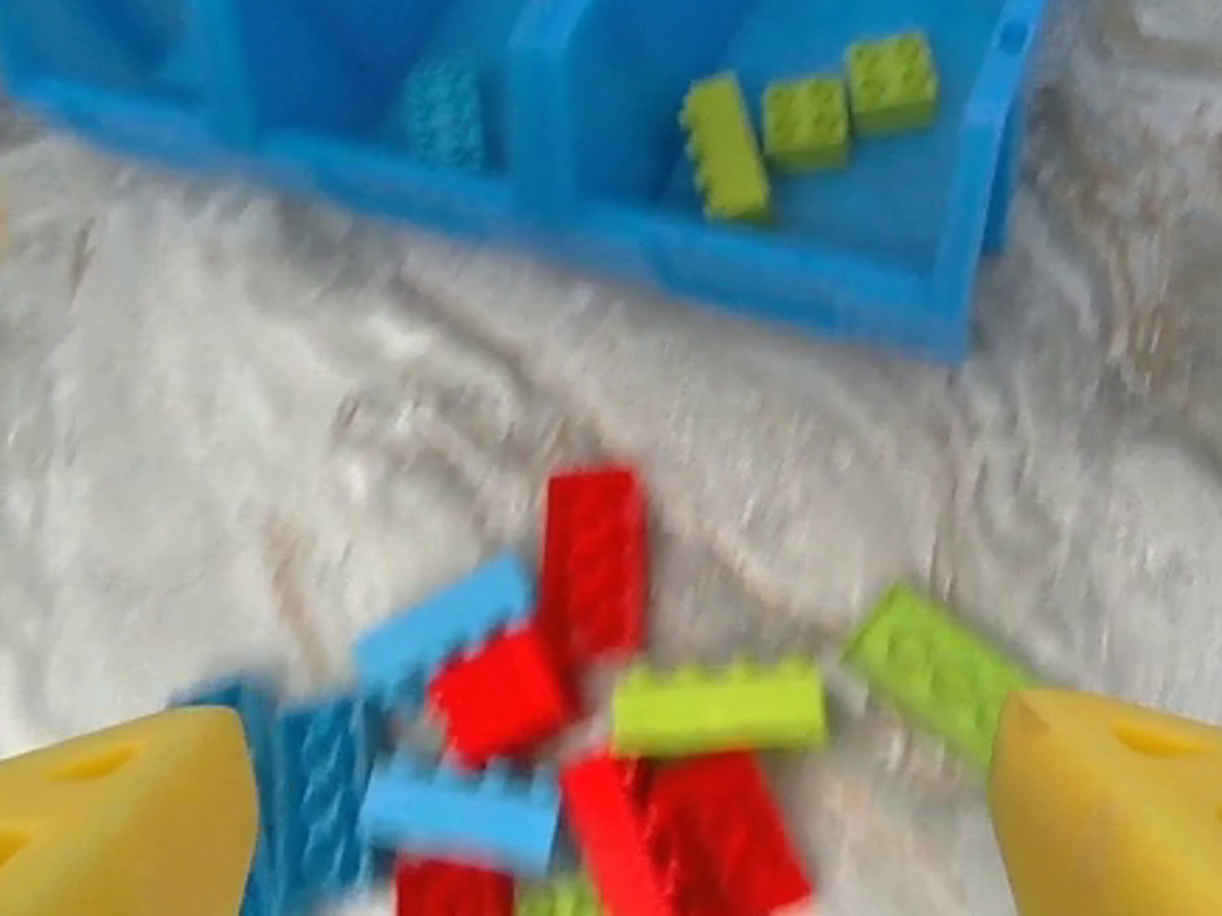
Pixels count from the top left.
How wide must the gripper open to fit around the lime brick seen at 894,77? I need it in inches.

approx. 1.3 inches

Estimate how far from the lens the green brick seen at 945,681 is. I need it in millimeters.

approx. 337 millimeters

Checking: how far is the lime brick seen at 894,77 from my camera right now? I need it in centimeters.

approx. 43.3 centimeters

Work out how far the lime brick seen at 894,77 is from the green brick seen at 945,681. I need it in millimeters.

approx. 230 millimeters

